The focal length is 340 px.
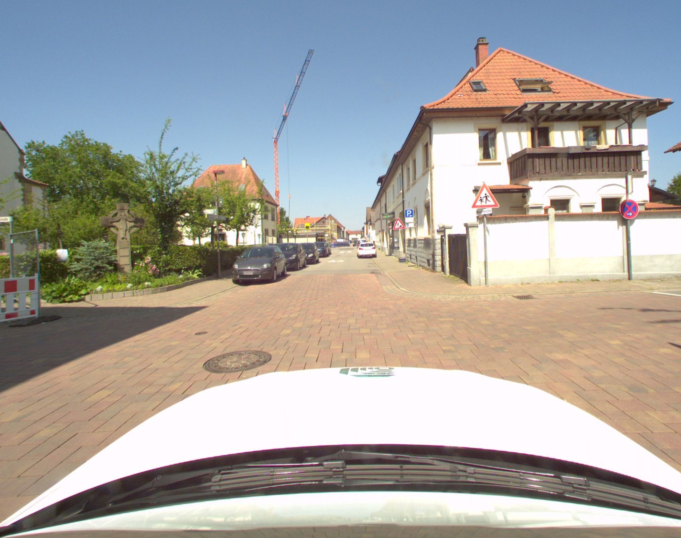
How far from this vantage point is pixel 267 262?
13.6m

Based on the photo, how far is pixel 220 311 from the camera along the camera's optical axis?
27.3 ft

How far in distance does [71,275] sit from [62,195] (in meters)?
54.9

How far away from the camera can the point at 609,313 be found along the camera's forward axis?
19.6 ft

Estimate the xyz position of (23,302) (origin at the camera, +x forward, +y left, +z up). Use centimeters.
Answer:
(1066, 925, -91)

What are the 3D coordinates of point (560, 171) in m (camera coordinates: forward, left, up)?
(11.97, -8.37, 3.62)

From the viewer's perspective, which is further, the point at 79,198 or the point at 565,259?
the point at 79,198

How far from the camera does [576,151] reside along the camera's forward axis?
11.7m

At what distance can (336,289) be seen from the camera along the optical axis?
11.2 m

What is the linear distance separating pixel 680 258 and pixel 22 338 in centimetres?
1638

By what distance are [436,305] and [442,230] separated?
23.2 ft

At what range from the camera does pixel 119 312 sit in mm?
9011

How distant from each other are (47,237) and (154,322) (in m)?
31.9

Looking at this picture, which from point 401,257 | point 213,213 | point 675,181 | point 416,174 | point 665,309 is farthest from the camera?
point 675,181

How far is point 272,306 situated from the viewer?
8345 millimetres

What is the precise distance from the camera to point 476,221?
1379cm

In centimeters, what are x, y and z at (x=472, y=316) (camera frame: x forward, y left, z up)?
(624, -249, -88)

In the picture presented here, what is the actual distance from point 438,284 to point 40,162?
68860 millimetres

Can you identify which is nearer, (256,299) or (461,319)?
(461,319)

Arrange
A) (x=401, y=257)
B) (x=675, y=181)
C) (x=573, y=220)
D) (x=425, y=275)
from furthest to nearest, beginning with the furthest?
(x=675, y=181)
(x=401, y=257)
(x=425, y=275)
(x=573, y=220)

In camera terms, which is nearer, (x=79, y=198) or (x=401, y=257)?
(x=401, y=257)

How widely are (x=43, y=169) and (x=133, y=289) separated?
5649 centimetres

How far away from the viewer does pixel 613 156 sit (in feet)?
38.8
